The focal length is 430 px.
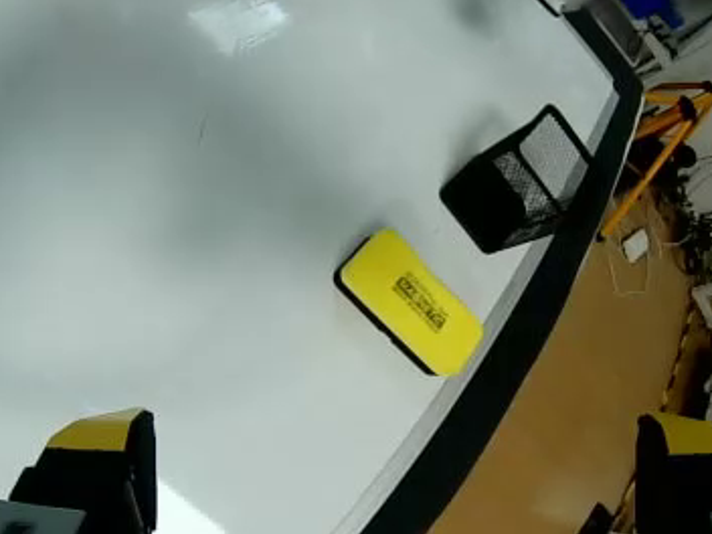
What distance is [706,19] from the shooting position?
49.41 inches

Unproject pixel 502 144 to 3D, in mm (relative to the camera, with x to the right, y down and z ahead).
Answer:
(115, -96, 313)

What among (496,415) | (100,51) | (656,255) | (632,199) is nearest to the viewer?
(100,51)

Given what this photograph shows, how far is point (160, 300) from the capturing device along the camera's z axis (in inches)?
9.78

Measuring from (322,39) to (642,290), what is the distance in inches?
77.45

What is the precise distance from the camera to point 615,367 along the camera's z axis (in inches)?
60.03

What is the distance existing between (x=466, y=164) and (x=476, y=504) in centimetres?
119.8

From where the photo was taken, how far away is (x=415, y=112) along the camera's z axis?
355 millimetres

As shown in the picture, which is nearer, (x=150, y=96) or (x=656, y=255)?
(x=150, y=96)

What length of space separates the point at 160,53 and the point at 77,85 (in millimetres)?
70

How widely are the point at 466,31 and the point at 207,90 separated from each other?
11.53 inches

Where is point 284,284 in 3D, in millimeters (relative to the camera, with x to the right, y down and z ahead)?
(-48, 12, 282)

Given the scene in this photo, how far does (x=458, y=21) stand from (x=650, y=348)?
1907 millimetres

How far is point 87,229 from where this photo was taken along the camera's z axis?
9.30 inches

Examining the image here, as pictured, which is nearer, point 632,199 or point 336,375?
point 336,375

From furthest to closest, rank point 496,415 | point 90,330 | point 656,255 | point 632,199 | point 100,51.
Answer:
point 656,255, point 632,199, point 496,415, point 100,51, point 90,330

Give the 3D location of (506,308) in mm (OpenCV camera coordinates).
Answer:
(129, 37, 351)

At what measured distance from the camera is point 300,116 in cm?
31.0

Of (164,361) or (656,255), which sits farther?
(656,255)

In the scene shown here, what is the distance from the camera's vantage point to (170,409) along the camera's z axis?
0.238m

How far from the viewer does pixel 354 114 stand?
0.330 meters

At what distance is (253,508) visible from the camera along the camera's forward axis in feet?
0.797

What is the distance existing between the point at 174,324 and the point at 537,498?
1.473 meters
